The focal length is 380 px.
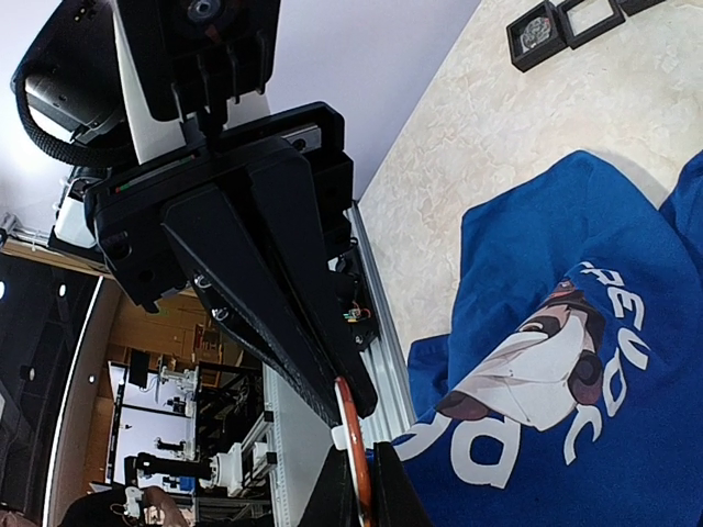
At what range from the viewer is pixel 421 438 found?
10.9 centimetres

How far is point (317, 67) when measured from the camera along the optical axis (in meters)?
0.541

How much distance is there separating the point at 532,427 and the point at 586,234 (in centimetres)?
19.7

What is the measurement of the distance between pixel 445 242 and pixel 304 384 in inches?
14.44

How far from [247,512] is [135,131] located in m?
3.378

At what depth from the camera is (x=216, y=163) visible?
0.360 ft

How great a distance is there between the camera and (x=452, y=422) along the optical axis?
0.114 m

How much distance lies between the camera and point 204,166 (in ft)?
0.356

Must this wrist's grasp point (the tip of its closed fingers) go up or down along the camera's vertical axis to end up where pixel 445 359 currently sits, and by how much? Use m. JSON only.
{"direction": "down", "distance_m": 0.042}

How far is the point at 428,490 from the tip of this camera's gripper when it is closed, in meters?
0.027

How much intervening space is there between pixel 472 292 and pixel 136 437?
3.385 m

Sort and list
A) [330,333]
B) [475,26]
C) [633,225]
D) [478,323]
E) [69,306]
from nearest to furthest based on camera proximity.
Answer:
1. [330,333]
2. [633,225]
3. [478,323]
4. [475,26]
5. [69,306]

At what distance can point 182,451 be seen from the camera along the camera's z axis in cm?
242.6

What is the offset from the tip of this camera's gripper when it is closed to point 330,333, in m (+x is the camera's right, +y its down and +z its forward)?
(-0.007, -0.035, 0.002)

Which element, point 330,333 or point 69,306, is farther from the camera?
point 69,306

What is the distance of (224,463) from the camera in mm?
959

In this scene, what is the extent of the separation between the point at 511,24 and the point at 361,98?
0.291 m

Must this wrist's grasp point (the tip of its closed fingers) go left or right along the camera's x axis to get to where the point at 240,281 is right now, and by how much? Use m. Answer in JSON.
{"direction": "left", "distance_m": 0.031}

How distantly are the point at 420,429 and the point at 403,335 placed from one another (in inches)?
14.20

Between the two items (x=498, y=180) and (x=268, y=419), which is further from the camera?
(x=268, y=419)

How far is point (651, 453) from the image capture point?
12.3cm

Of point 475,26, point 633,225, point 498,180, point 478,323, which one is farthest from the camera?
point 475,26

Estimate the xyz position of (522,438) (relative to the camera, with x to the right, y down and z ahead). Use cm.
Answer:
(6.0, 6.2, 11.4)

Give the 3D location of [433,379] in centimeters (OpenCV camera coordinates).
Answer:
(7.6, 11.0, 34.2)

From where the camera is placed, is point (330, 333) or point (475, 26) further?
point (475, 26)

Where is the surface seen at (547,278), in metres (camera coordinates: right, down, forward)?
(0.160, 0.012, 0.282)

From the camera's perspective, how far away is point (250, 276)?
96 mm
